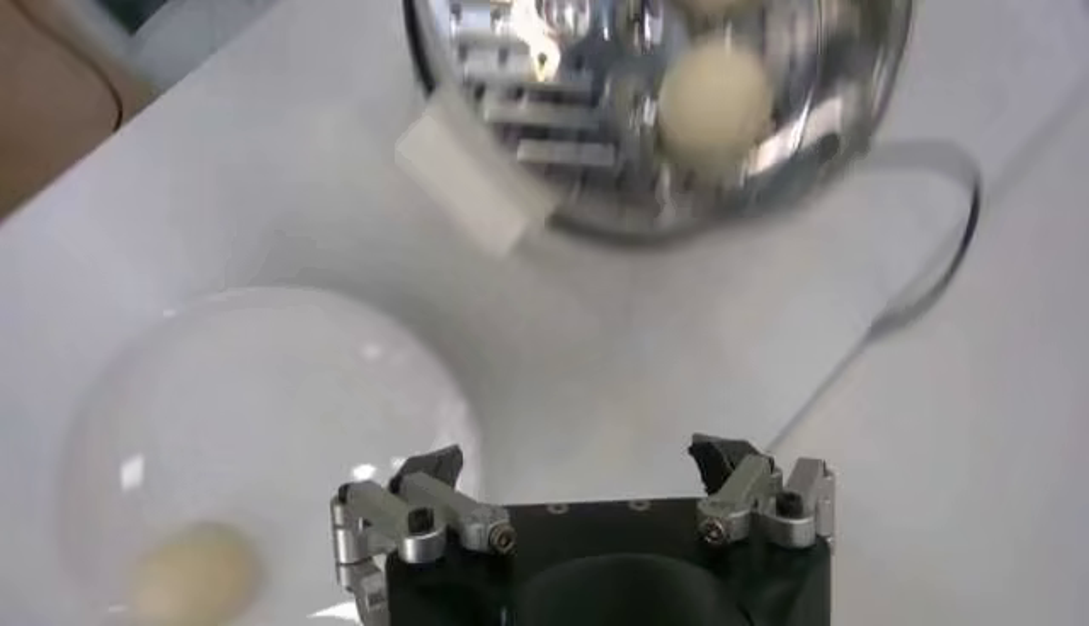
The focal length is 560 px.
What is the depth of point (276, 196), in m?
0.448
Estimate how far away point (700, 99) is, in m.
0.358
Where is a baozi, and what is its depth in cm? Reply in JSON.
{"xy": [713, 99], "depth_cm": 35.6}
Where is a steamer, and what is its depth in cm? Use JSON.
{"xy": [513, 85], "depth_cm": 34.6}
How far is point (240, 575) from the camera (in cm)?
45.3
